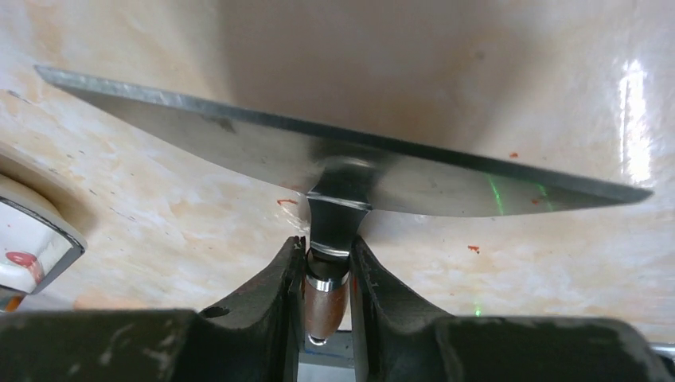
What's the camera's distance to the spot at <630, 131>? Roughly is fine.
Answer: 8 cm
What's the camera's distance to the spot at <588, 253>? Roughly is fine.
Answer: 12 cm
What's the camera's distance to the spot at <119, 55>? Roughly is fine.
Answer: 9 cm
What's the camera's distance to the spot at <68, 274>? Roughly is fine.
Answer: 34 cm
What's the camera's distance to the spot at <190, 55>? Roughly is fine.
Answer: 9 cm
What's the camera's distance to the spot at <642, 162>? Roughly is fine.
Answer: 8 cm
